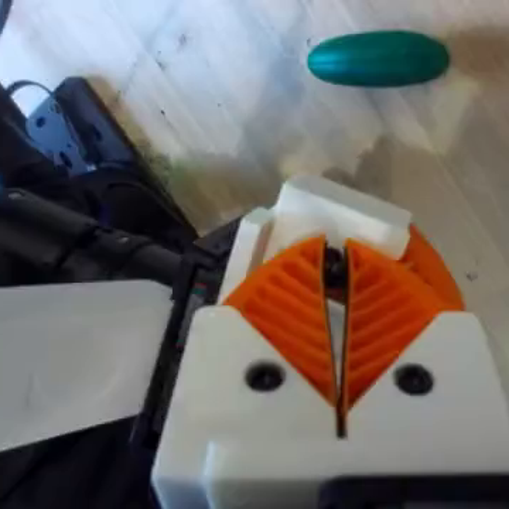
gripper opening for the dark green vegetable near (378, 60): 3 cm.
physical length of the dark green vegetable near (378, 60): 9 cm.
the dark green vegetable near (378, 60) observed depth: 32 cm.
